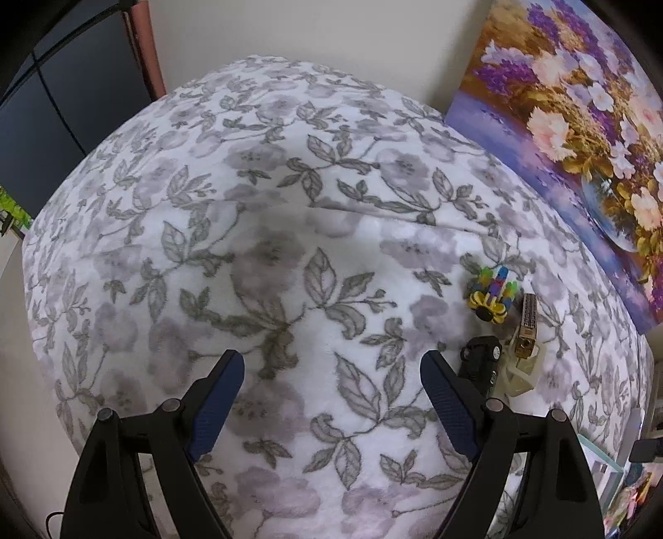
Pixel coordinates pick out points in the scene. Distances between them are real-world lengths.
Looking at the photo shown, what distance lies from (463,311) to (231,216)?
0.23 m

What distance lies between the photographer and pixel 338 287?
20.3 cm

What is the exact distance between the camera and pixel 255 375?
174 mm

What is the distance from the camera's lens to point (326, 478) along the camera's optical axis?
5.85 inches

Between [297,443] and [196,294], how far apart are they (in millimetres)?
144

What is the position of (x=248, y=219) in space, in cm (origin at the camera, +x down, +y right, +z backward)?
(-5.8, -7.4, -21.6)

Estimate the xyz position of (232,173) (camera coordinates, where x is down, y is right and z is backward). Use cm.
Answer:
(-12.1, -10.7, -24.4)

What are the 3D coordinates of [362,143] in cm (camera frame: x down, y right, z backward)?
(-17.0, 3.8, -27.1)

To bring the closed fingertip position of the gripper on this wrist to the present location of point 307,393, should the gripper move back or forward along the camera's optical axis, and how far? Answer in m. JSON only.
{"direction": "forward", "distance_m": 0.042}

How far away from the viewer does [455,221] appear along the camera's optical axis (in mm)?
236

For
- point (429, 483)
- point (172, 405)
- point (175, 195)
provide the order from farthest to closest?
point (175, 195) → point (429, 483) → point (172, 405)

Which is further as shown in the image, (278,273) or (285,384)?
(278,273)

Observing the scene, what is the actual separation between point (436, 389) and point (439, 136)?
0.34m

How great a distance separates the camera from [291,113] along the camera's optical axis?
0.958ft

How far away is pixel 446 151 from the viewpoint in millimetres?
280

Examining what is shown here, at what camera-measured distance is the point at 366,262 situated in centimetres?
21.3

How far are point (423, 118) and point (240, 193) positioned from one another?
291mm

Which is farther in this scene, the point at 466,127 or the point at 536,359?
the point at 466,127

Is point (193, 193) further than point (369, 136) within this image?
No

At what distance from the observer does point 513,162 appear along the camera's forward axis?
0.904ft

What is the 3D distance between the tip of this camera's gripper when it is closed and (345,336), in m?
0.06

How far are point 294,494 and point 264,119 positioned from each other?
41.2cm

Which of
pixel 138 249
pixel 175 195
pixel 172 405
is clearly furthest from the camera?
pixel 175 195

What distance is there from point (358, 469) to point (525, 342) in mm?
159

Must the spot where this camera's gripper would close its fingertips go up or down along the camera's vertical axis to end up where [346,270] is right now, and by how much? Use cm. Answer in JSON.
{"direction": "up", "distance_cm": 4.7}

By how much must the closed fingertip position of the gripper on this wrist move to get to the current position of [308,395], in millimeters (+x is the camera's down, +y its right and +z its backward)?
(45, -16, -41)

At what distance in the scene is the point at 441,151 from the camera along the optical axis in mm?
279
